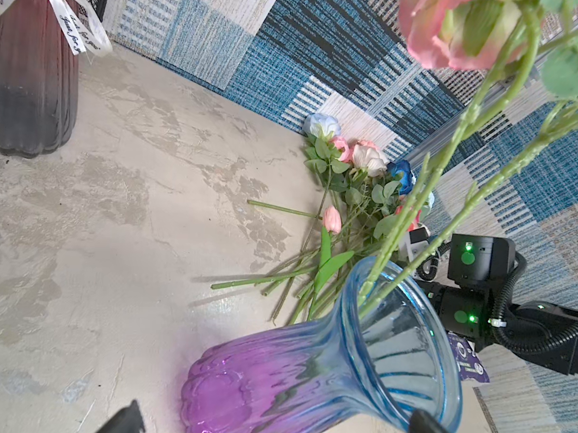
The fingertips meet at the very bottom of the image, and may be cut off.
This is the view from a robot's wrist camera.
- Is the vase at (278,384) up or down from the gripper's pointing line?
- Down
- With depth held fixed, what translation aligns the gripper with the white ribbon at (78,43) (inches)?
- 5.6 in left, then 4.2 in up
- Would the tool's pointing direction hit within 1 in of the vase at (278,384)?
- No
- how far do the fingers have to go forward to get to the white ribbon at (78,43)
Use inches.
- 8.6 in
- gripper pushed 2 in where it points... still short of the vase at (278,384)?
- Yes
